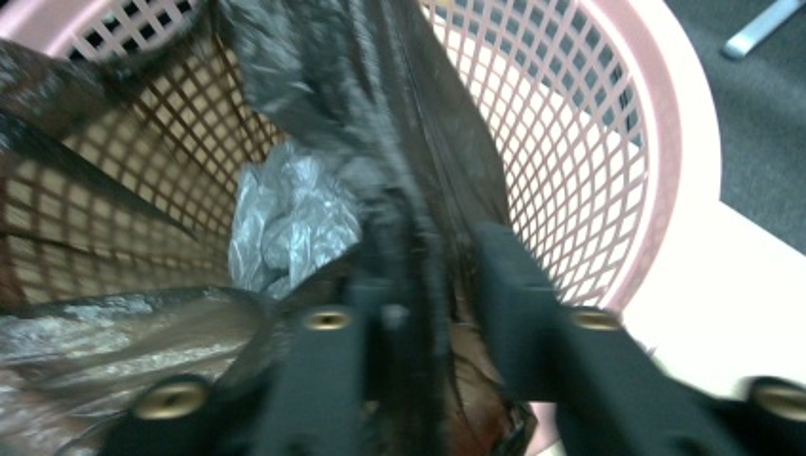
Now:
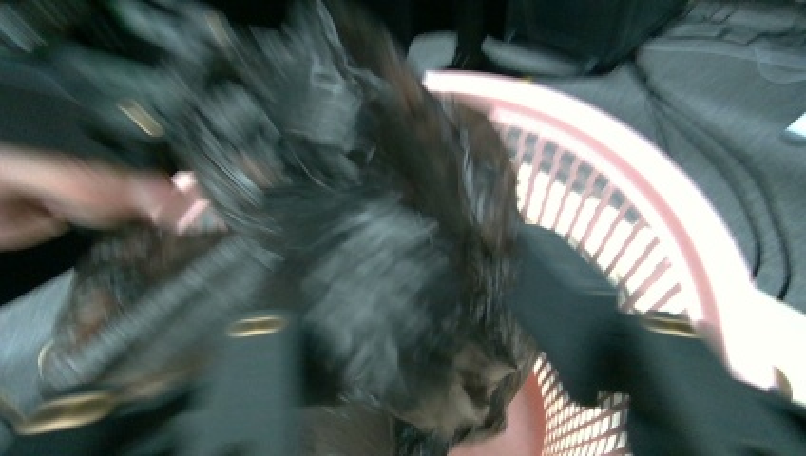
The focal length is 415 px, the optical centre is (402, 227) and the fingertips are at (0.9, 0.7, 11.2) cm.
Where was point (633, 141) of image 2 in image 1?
out of view
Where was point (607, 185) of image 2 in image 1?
[585, 22]
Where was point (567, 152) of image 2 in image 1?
out of view
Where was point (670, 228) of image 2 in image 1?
[642, 69]
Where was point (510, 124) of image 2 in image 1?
out of view
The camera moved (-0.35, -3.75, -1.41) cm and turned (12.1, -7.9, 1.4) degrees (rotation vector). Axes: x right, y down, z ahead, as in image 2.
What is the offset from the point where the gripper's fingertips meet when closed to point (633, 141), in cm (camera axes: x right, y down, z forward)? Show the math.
Same point in image 1: out of view, so can't triangulate
Depth ≈ 19.6 cm
Right of the camera = (x - centre x) · depth / focal length = (633 - 402) · 19.6 / 415 = 10.9 cm
Down from the camera = (y - centre y) · depth / focal length = (141 - 227) · 19.6 / 415 = -4.1 cm
Offset = (right, down, depth) - fingertips = (10.9, -4.1, 19.6) - (0.9, 0.7, 11.2) = (10.0, -4.8, 8.4) cm
Would the fingertips close on that exact spot? no
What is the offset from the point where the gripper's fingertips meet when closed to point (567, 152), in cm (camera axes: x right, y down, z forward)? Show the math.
Same point in image 1: out of view, so can't triangulate
Depth ≈ 22.6 cm
Right of the camera = (x - centre x) · depth / focal length = (567 - 402) · 22.6 / 415 = 9.0 cm
Down from the camera = (y - centre y) · depth / focal length = (152 - 227) · 22.6 / 415 = -4.1 cm
Offset = (right, down, depth) - fingertips = (9.0, -4.1, 22.6) - (0.9, 0.7, 11.2) = (8.1, -4.8, 11.4) cm
Would the fingertips close on that exact spot? no
